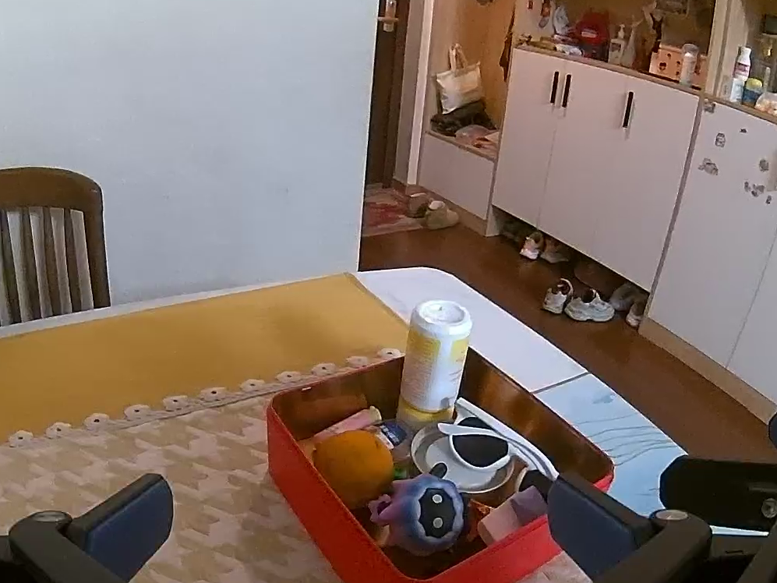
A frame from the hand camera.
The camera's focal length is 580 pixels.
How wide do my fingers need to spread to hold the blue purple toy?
Around 48 mm across.
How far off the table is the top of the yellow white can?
Its top is 115 mm up.
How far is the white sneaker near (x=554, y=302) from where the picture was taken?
2219 mm or so.
